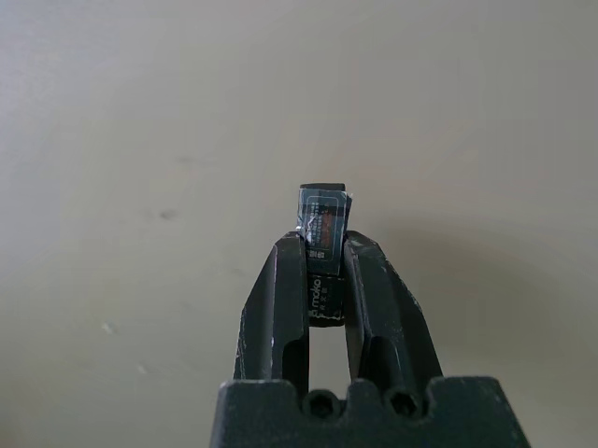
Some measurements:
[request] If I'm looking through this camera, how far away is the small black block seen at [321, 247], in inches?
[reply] Depth: 4.3 in.
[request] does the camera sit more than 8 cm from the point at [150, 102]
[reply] Yes.
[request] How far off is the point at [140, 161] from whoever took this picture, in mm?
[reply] 146 mm from the camera.
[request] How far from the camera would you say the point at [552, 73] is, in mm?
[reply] 135 mm from the camera.
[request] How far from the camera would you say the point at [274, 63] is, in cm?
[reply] I'd say 14.5 cm.
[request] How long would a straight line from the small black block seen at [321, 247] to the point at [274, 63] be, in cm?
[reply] That's roughly 8.1 cm.
